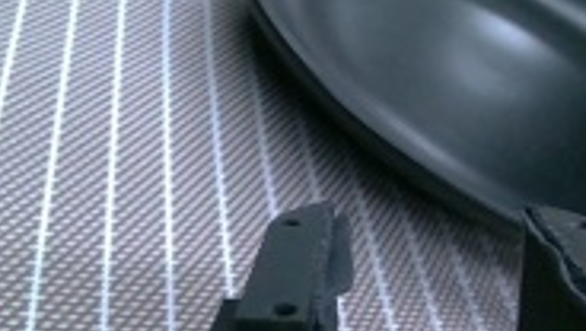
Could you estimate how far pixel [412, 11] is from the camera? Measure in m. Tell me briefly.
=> Pixel [412, 11] has a depth from the camera of 0.271 meters.
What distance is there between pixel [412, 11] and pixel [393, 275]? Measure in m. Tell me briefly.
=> The direct distance between pixel [412, 11] and pixel [393, 275] works out to 0.134 meters.
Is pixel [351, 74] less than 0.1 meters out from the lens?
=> no
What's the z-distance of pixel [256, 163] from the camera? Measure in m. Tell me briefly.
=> In camera coordinates, pixel [256, 163] has a depth of 0.185 meters.
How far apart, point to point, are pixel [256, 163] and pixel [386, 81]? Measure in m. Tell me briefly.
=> As the crow flies, pixel [256, 163] to pixel [386, 81] is 0.067 meters.
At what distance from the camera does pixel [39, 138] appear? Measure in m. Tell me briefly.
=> Pixel [39, 138] lies at roughly 0.166 meters from the camera.
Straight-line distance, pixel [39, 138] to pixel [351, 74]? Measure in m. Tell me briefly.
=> The straight-line distance between pixel [39, 138] and pixel [351, 74] is 0.099 meters.
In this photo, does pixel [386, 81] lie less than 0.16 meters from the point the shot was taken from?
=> no
